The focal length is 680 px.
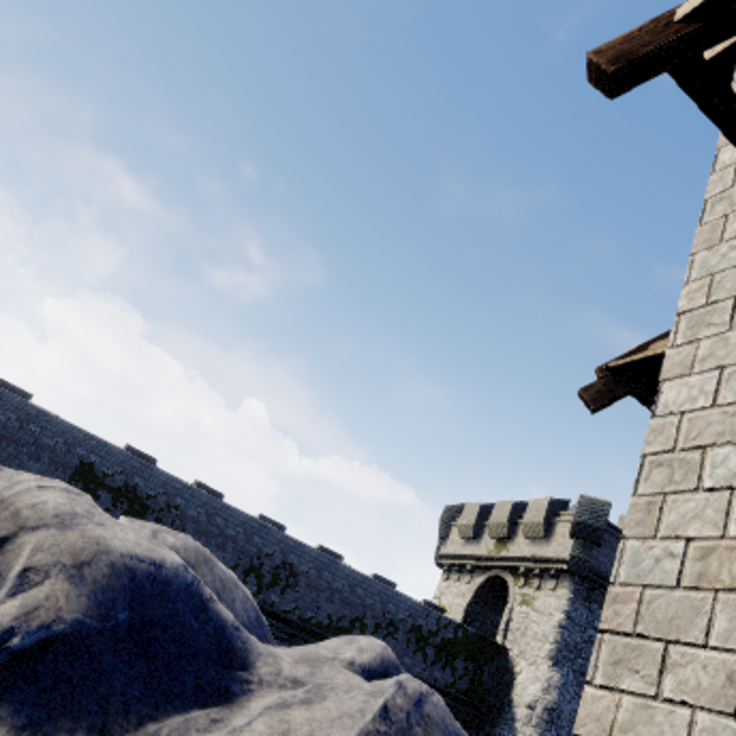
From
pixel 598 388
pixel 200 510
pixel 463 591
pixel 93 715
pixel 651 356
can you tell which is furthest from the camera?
pixel 463 591

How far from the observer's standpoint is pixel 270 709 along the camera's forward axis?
3570 millimetres

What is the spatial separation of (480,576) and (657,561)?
105 ft

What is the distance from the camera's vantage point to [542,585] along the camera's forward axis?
28794mm

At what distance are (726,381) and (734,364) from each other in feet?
0.26

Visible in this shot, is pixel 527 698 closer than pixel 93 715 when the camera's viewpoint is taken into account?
No

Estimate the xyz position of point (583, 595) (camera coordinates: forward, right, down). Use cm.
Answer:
(2740, 898, 946)

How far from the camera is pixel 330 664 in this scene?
4.88m

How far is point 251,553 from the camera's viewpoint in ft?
79.3

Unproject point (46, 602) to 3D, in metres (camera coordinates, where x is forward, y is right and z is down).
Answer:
(3.12, -1.39, 1.04)

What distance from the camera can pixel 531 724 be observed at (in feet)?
81.3

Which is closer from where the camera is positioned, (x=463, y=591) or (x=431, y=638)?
(x=431, y=638)

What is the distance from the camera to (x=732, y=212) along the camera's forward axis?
3150mm

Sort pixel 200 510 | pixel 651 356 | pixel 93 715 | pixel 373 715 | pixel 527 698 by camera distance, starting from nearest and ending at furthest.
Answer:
pixel 93 715 → pixel 373 715 → pixel 651 356 → pixel 200 510 → pixel 527 698

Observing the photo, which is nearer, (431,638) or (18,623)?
(18,623)

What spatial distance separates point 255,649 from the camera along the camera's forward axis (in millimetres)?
4434

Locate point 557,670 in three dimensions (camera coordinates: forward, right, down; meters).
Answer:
(25.96, 7.49, 11.88)

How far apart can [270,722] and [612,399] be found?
17.1 feet

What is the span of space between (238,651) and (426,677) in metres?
24.5

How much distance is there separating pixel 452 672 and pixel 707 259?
26916 mm

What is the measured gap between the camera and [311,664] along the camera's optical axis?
4752 mm

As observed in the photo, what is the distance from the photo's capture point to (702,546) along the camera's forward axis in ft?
7.51

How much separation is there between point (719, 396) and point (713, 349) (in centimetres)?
26
